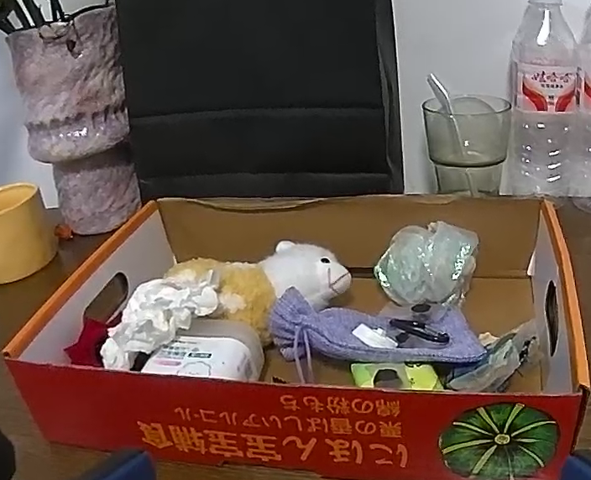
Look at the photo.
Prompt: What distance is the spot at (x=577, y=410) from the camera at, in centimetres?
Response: Looks like 26.2 centimetres.

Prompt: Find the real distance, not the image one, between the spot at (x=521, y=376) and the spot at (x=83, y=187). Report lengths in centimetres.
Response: Straight line: 49.5 centimetres.

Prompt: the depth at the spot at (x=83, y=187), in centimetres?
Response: 65.9 centimetres or so.

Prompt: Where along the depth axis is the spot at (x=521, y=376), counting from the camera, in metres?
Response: The depth is 0.373 metres.

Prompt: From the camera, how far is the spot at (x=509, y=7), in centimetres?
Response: Depth: 56.8 centimetres.

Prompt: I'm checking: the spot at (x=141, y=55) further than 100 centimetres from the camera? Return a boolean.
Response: False

